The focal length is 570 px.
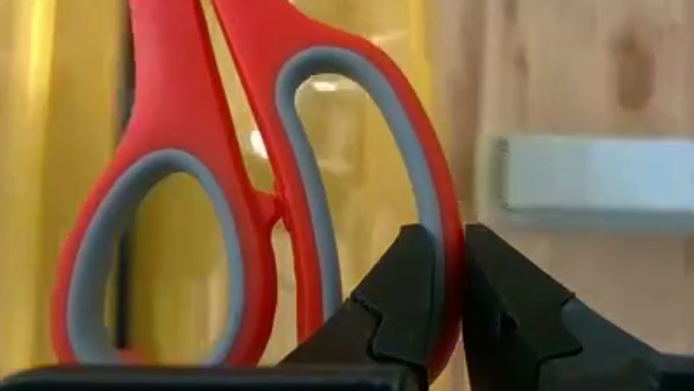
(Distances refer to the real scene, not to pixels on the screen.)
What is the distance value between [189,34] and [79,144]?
11.2 centimetres

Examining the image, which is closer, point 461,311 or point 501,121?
point 461,311

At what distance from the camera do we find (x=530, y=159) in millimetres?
177

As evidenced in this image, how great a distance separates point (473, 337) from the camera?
83 millimetres

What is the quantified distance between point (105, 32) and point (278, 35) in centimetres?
12.4

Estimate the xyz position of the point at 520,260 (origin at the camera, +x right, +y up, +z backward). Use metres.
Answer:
(0.027, -0.010, -0.087)

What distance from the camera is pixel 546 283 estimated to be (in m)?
0.08

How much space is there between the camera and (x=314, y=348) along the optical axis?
0.208 ft

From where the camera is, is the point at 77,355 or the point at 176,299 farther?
the point at 176,299

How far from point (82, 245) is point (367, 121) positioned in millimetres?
117

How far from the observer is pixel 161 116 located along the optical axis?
0.345 feet

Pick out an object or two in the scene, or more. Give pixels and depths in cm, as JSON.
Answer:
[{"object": "grey stapler", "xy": [673, 180], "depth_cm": 18.0}]

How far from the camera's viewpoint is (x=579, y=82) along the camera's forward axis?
0.704 feet

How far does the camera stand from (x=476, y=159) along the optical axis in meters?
0.21

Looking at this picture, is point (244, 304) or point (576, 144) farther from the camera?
point (576, 144)

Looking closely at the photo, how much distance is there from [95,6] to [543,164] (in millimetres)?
163

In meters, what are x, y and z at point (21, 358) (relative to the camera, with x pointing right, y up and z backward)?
(-0.104, -0.052, -0.195)

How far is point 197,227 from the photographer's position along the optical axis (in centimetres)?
19.8
